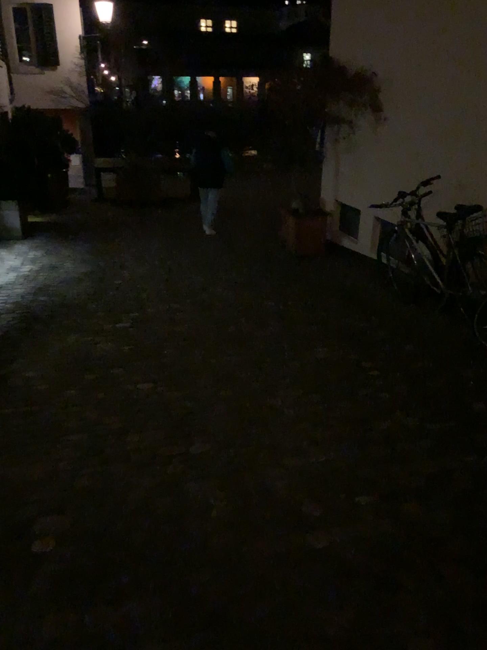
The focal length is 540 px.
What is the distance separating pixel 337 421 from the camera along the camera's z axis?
9.36 feet

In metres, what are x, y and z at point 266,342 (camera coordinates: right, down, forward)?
(0.18, 0.18, 4.00)

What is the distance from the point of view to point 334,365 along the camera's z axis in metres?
3.60

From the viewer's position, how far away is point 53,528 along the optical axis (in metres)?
2.00

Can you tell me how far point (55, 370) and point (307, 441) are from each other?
1.71m

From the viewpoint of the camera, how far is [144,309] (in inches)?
186

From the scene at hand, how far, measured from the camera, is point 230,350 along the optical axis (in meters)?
3.82

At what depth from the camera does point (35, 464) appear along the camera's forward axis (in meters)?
2.40

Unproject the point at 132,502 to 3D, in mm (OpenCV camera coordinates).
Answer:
(-442, 738, 2154)

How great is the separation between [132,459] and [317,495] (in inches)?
33.4

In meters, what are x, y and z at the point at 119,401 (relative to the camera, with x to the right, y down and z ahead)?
(-0.69, 0.47, 3.02)

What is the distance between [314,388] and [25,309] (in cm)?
275

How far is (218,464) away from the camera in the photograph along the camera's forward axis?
2434 mm

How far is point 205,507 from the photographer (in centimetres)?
213

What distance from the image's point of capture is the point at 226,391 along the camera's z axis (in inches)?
125
